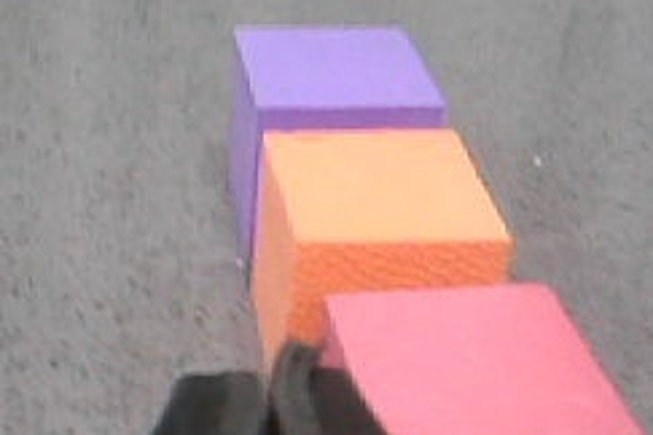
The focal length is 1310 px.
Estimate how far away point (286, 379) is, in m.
0.114
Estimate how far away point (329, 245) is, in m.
0.338
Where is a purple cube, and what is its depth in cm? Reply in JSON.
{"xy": [302, 76], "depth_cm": 42.4}
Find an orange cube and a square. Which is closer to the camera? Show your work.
Orange cube: at (361, 210), depth ≈ 35.1 cm
Square: at (487, 388), depth ≈ 29.0 cm
Compare the depths: 29.0 < 35.1
Closer: square
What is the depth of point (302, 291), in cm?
34.4
